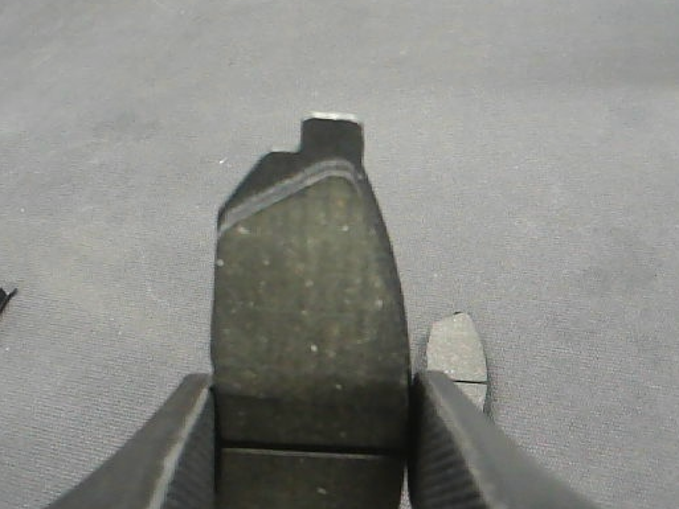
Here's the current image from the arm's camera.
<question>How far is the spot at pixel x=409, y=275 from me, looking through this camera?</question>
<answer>Approx. 17.3 inches</answer>
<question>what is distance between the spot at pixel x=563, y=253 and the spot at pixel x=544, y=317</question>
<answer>Approx. 2.3 inches</answer>
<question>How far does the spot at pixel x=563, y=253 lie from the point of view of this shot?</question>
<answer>Approx. 17.2 inches</answer>
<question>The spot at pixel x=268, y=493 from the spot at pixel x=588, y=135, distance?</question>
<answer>Approx. 19.0 inches</answer>
